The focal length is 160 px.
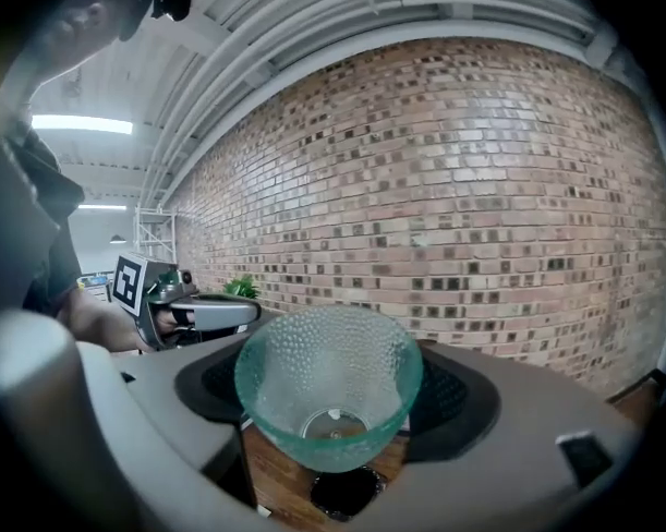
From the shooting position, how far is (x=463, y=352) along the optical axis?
6.9cm

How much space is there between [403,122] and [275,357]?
0.896 meters

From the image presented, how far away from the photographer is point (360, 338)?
0.327ft

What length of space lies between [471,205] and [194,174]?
2614 millimetres

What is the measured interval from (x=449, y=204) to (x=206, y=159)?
2.207 meters

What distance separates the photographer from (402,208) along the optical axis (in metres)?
0.618

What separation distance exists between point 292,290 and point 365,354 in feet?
2.870

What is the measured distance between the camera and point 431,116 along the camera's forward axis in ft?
1.605

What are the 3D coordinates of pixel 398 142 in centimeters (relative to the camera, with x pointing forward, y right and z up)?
(57.5, 28.8, 53.0)

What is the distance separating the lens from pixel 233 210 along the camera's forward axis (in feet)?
3.657

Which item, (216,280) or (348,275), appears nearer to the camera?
(348,275)

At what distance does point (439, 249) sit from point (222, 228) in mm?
1518

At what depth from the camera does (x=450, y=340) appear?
58.8 centimetres

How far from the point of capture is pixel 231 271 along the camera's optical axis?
3.966 feet

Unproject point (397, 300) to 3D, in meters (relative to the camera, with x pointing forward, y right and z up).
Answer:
(0.675, 0.275, -0.149)

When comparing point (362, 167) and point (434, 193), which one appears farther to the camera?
point (362, 167)

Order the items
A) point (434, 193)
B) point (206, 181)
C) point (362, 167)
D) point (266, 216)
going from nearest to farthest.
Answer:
point (434, 193), point (362, 167), point (266, 216), point (206, 181)

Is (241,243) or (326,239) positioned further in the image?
(241,243)

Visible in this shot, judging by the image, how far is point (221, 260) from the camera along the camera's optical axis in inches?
50.03

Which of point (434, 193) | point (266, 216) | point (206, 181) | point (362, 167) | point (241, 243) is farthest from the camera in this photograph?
point (206, 181)

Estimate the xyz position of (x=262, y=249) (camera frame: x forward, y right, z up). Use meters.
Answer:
(1.004, -0.459, 0.107)

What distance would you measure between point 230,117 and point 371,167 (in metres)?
1.594

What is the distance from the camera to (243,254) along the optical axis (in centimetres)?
110.6
